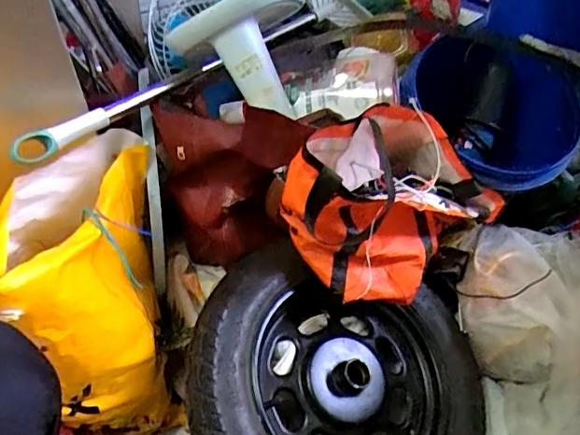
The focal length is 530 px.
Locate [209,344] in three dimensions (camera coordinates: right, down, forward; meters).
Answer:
(-0.091, 0.145, 0.598)

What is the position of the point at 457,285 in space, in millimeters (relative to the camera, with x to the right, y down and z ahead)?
(237, 96, 745)

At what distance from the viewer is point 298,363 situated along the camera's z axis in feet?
2.19

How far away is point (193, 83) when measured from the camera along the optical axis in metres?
0.68

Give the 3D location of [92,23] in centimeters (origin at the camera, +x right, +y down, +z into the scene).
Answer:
(-26.5, -26.1, 70.7)

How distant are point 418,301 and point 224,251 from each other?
28.1 centimetres

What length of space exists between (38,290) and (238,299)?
231 millimetres

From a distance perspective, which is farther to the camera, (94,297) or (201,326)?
(201,326)

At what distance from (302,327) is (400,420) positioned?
0.568 feet

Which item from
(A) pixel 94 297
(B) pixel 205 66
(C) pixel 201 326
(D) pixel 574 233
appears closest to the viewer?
(A) pixel 94 297

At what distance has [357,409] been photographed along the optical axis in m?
0.66

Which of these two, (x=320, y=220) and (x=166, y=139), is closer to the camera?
(x=320, y=220)

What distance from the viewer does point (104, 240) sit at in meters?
0.54

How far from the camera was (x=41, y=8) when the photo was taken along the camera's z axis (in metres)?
0.55

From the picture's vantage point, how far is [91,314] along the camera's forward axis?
539mm

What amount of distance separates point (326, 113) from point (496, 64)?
1.154 feet

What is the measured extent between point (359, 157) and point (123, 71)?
36.8 cm

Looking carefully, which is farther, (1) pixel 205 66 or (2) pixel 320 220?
(1) pixel 205 66

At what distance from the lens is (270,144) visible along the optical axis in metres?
0.62

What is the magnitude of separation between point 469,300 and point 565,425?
8.09 inches

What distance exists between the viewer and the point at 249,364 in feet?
1.99

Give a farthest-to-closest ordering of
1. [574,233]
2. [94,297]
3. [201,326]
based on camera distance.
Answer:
[574,233] > [201,326] > [94,297]

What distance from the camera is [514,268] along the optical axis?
72.1 cm
